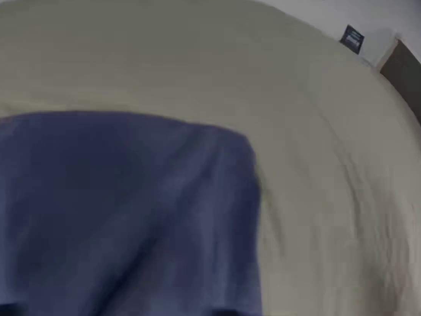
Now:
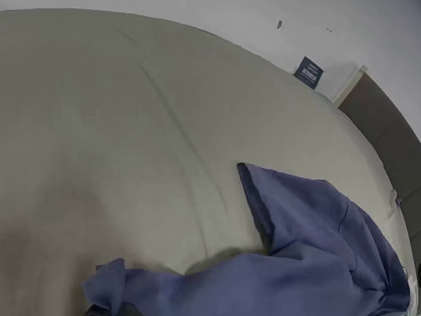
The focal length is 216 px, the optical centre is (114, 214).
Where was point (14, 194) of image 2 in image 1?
[289, 189]
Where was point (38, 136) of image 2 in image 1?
[276, 135]
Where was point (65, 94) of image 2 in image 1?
[263, 89]
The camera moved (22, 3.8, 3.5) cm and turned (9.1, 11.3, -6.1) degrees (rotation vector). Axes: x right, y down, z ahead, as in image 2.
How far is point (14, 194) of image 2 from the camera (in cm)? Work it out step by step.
In image 1: (289, 189)
Lens distortion: too large to triangulate
Depth ≈ 16.5 cm
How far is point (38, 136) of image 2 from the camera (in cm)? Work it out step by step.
In image 1: (276, 135)
Lens distortion: too large to triangulate
Depth ≈ 19.4 cm
